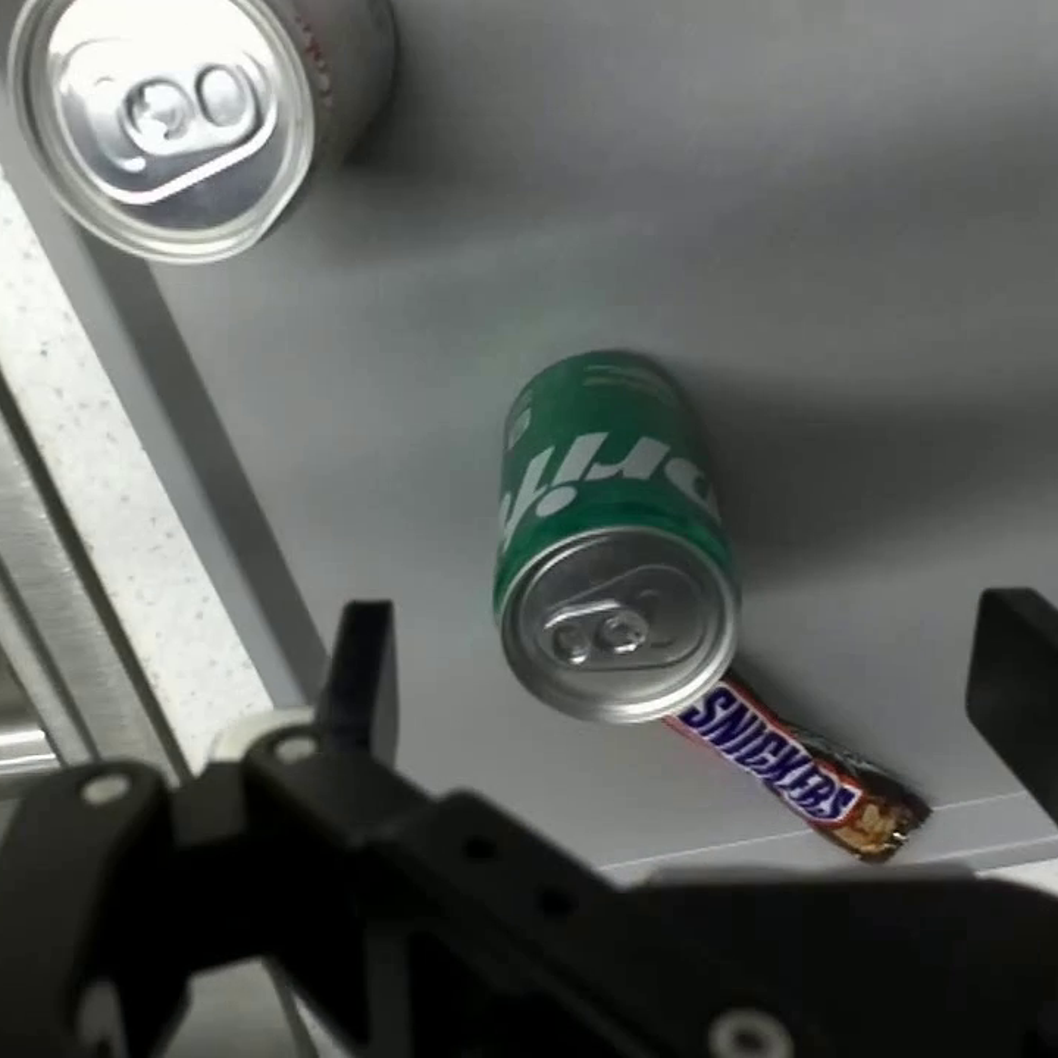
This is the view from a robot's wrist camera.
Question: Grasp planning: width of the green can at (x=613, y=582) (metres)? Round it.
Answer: 0.05 metres

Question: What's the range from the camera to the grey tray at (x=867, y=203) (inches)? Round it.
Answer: 11 inches

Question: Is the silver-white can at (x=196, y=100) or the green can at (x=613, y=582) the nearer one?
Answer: the silver-white can

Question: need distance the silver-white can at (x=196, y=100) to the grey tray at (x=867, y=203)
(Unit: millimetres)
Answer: 185 millimetres

